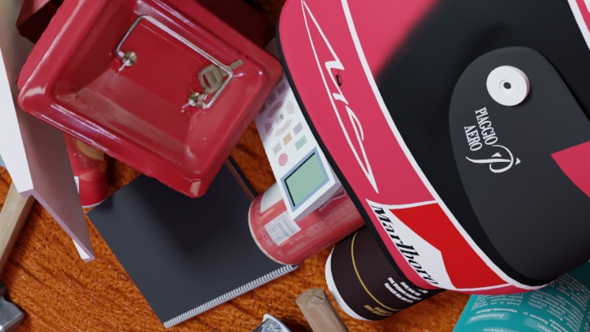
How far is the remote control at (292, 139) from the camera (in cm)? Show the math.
Edge pixels: (267, 97), (322, 205)
True size across the line of sight ≈ 9.2 cm
Size in the image = √((322 - 267)² + (205 - 97)²) = 121 px
Focal length ≈ 750 px
Distance = focal length · true size / size in the image = 750 · 9.2 / 121 = 57.0 cm
